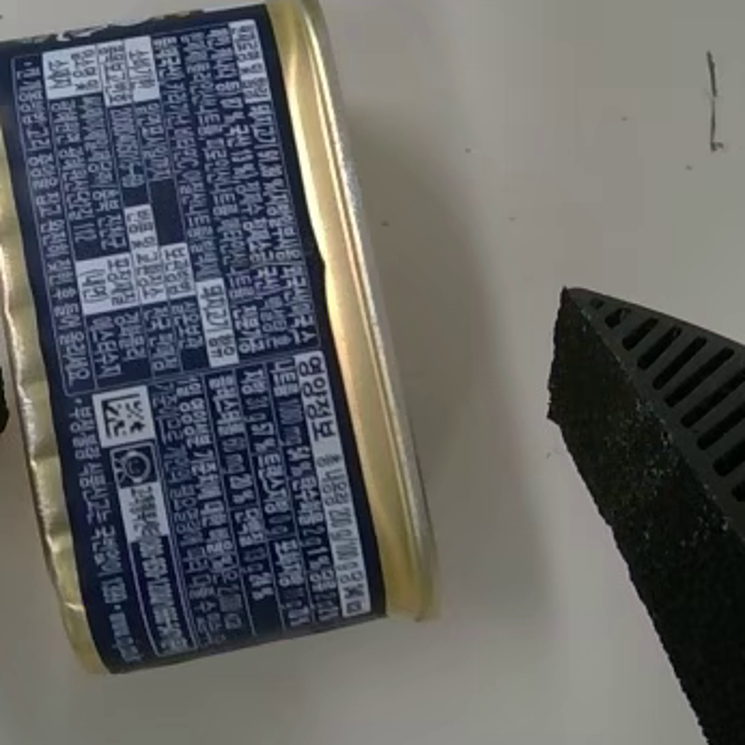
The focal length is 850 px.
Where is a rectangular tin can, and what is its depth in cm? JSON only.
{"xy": [212, 332], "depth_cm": 11.3}
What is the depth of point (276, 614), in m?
0.115
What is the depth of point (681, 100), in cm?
18.7
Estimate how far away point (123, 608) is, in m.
0.111
